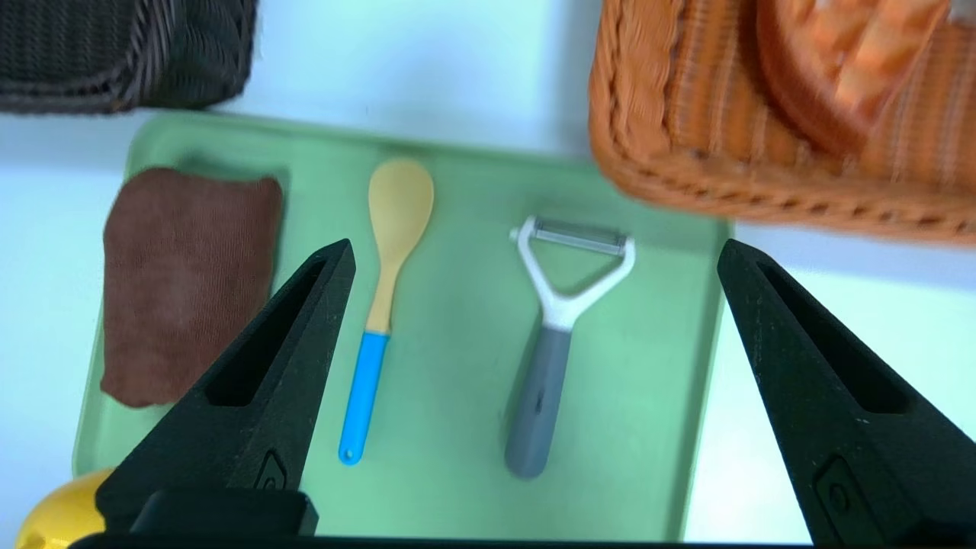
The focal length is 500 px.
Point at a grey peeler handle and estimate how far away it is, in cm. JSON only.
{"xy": [534, 425], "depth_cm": 27.1}
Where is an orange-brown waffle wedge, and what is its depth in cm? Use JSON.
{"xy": [842, 46], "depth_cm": 22.9}
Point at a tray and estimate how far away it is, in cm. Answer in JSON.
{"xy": [431, 486], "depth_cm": 29.3}
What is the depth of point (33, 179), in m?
0.358
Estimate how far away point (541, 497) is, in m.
0.283
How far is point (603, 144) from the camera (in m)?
0.207
